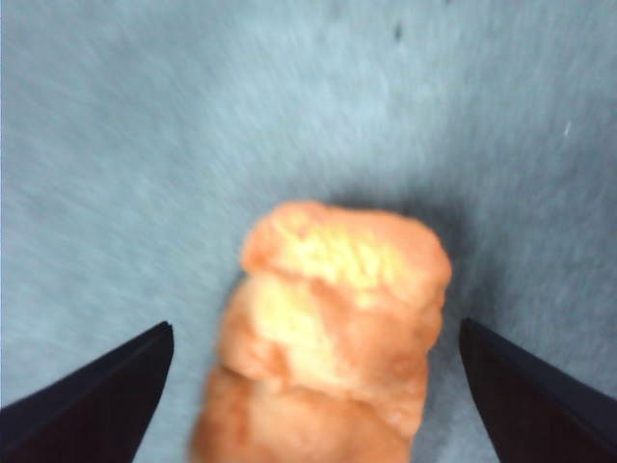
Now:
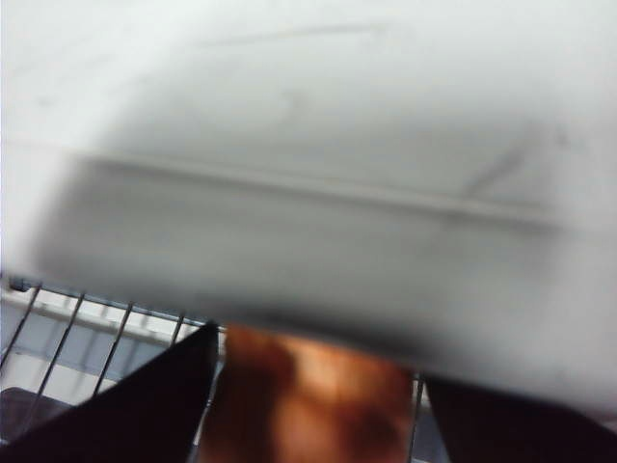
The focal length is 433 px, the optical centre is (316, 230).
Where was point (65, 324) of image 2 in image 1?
out of view
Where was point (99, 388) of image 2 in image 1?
out of view
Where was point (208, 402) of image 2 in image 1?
on the gripper
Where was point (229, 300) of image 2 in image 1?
out of view
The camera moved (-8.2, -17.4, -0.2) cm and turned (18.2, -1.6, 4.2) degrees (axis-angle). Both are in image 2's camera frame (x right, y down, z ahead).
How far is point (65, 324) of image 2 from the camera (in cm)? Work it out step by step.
Same point in image 1: out of view, so can't triangulate
Estimated depth ≈ 22.4 cm
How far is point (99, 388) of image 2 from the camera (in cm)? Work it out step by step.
Same point in image 1: out of view, so can't triangulate
Estimated depth ≈ 21.5 cm
